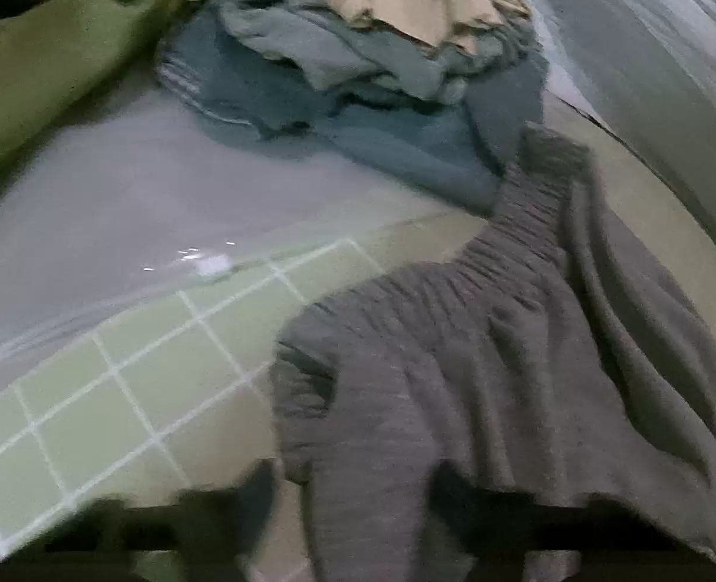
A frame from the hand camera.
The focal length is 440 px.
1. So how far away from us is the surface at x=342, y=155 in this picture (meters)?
0.286m
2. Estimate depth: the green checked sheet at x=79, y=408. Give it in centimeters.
15.5cm
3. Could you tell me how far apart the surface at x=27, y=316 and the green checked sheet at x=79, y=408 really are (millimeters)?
62mm
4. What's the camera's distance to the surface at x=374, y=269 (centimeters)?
23.4cm
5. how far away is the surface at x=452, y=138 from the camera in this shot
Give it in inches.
11.9in
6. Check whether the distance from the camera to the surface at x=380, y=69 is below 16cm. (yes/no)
No
